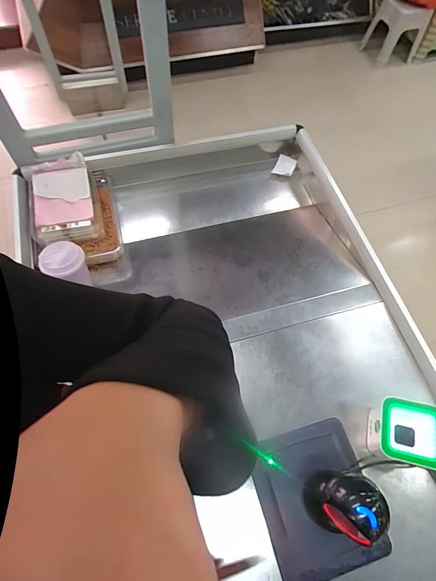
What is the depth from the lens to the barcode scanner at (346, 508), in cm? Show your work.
Opposite edges: (305, 507), (389, 507)
Real span parallel to the image plane ≈ 13.5 cm
Apparent span = 389 − 305 = 84 px
Focal length ≈ 330 px
Depth = focal length × real span / apparent span = 330 × 13.5 / 84 = 53.0 cm
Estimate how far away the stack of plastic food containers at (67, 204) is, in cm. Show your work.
Opposite edges: (58, 158), (73, 241)
Real span parallel to the image plane ≈ 20.7 cm
Apparent span = √((73 − 58)² + (241 − 158)²) = 84 px
Depth = focal length × real span / apparent span = 330 × 20.7 / 84 = 81.3 cm
